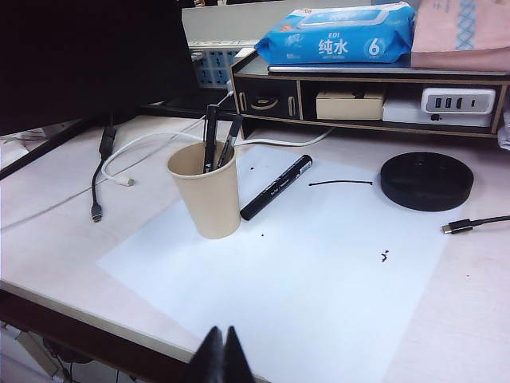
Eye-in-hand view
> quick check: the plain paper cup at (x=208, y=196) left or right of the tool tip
Left.
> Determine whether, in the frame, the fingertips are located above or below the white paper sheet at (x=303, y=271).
Below.
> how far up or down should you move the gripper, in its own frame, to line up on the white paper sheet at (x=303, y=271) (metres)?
Down 0.171m.
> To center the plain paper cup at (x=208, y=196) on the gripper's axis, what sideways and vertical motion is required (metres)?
Left 0.049m / down 0.117m.
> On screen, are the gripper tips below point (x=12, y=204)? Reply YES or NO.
YES.
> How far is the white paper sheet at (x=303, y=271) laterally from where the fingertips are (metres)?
Right 0.047m.
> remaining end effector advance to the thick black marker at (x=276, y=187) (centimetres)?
Approx. 32.9cm.
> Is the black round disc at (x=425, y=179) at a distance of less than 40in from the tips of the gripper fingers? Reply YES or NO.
YES.
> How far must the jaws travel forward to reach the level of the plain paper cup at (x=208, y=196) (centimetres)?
Approx. 24.9cm.
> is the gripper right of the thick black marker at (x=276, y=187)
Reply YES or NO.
NO.
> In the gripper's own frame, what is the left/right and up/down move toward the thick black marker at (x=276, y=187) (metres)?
Right 0.023m / down 0.154m.
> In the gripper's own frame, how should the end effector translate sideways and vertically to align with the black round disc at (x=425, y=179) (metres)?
Right 0.202m / down 0.137m.
